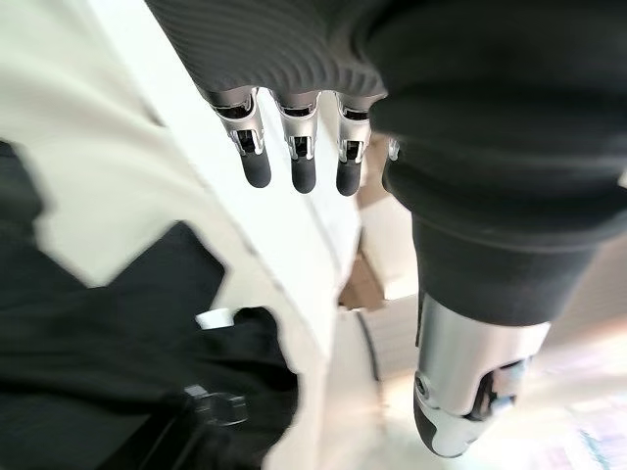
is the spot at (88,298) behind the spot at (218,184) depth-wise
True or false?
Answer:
False
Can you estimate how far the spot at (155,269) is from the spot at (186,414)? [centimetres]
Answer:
16.1 centimeters
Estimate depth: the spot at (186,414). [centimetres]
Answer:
22.3 centimeters
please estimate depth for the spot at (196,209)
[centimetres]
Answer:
41.5 centimeters
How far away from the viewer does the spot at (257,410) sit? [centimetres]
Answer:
28.8 centimeters
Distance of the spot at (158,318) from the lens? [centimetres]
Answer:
30.2 centimeters
